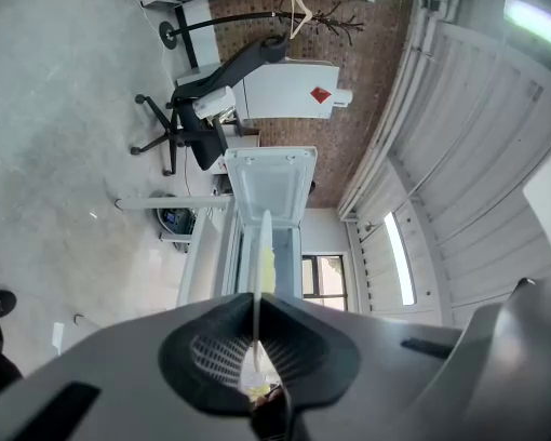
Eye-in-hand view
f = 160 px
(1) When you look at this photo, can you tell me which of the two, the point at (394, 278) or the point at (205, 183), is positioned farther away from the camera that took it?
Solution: Probably the point at (394, 278).
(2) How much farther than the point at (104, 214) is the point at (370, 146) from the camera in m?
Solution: Roughly 1.61 m farther from the camera.
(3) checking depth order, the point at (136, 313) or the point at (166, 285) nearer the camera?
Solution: Should be the point at (136, 313).
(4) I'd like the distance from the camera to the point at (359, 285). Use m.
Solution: That's 2.88 m.
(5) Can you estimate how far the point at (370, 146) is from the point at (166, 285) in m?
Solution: They're about 3.05 m apart.
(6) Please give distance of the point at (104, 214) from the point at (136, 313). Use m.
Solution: About 0.68 m apart.
